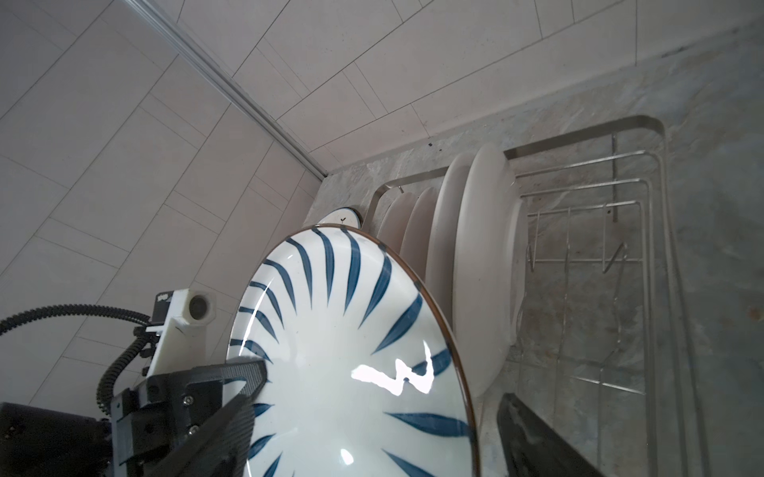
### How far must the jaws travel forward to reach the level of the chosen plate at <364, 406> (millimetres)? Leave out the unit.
34

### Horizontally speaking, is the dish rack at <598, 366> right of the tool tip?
yes

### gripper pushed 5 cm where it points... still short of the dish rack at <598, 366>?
yes

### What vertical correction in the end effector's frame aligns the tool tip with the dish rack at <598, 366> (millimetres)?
down 113

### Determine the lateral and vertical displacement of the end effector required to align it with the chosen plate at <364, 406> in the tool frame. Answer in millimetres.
left 4, down 48

